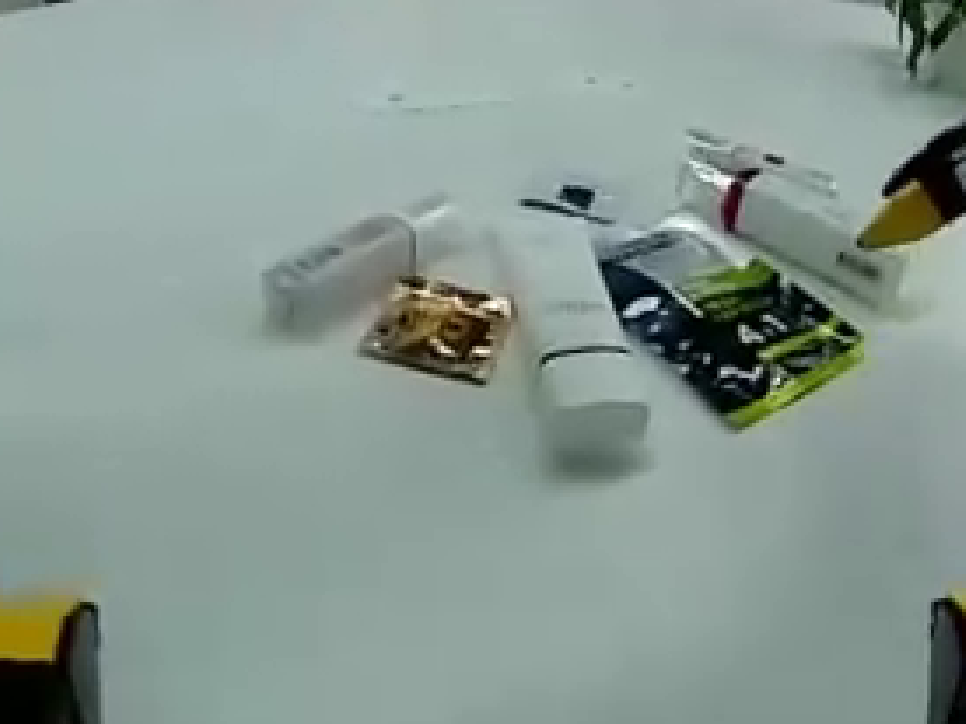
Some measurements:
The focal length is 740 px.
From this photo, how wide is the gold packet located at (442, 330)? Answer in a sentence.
A gripper closing on the gold packet located at (442, 330) needs an opening of about 6.4 centimeters.
